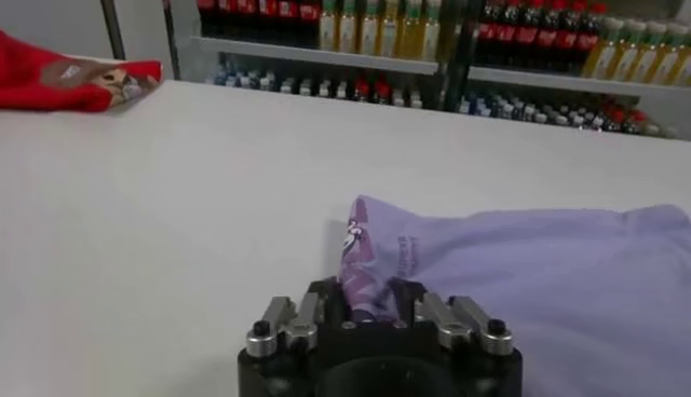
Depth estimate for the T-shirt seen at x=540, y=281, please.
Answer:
251 mm
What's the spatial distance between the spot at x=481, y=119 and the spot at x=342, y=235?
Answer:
367 mm
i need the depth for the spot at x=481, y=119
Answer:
544 mm
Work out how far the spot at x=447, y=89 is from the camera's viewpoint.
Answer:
1193 mm
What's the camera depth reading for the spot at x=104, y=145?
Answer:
363 mm
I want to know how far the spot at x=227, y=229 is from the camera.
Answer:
276 mm
